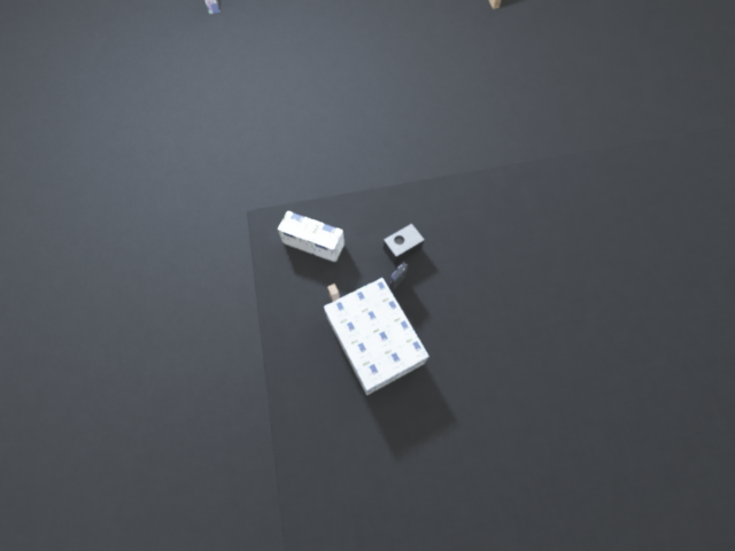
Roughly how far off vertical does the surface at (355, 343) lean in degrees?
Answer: 90
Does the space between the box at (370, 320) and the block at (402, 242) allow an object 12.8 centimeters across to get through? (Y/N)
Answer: N
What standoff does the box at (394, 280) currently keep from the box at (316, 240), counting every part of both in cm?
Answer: 14.9
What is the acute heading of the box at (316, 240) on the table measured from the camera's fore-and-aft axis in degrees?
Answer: 69
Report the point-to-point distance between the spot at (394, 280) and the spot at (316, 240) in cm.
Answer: 20.8
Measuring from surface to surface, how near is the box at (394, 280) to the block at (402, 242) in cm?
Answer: 3.0
